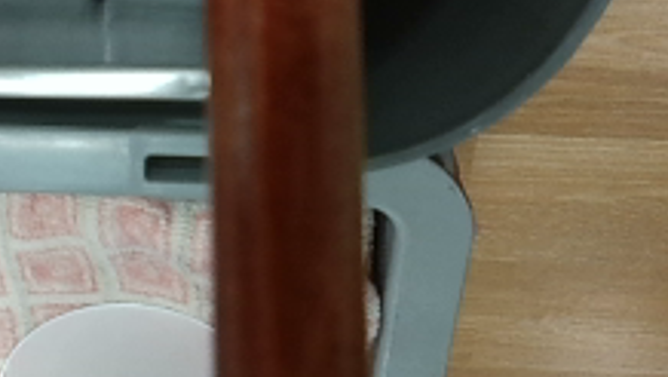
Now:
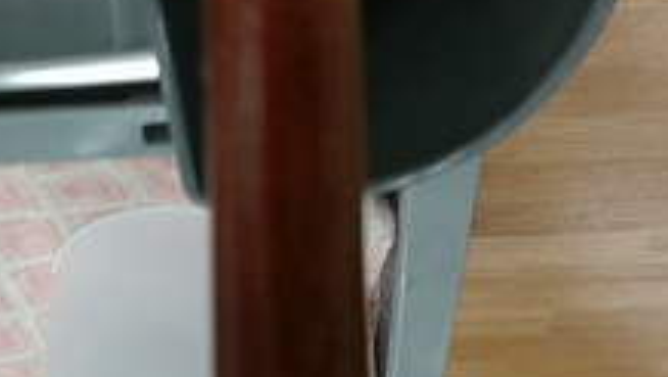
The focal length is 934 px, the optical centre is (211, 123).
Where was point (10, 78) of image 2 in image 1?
[26, 82]
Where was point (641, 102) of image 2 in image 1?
[593, 306]
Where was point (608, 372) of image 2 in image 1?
out of view
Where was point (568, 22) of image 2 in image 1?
out of view
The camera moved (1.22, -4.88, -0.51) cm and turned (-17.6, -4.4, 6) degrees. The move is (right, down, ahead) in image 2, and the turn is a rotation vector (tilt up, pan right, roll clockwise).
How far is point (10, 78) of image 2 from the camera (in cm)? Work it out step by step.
Match in image 1: (26, 82)
Lens distortion: small
Without the rotation = (26, 82) rotated by (17.6, 4.4, -6) degrees = (72, -199)
Shift in y = -199 − 78 = -277 px
Pixels from centre = -199 − 123 = -322 px
Depth = (focal length × move down − pixels from centre × move ahead) / shift = (934 × (-4.88) − (-322) × (-0.51)) / (-277) = (-4557.92 − 164.22) / (-277) = -4722.14 / (-277) = 17.0 cm
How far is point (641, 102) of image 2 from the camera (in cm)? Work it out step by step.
Match in image 1: (593, 306)
Lens distortion: small
Without the rotation = (593, 306) rotated by (17.6, 4.4, -6) degrees = (680, -28)
Shift in y = -28 − 102 = -130 px
Pixels from centre = -28 − 123 = -151 px
Depth = (focal length × move down − pixels from centre × move ahead) / shift = (934 × (-4.88) − (-151) × (-0.51)) / (-130) = (-4557.92 − 77.01) / (-130) = -4634.93 / (-130) = 35.7 cm
